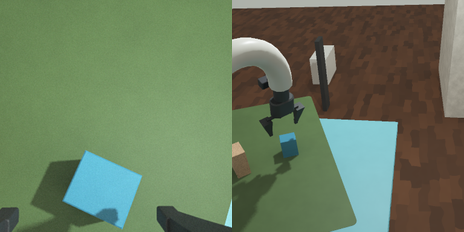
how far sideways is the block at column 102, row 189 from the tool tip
Right: 1.1 cm

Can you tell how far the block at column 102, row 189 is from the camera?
Around 18.3 cm

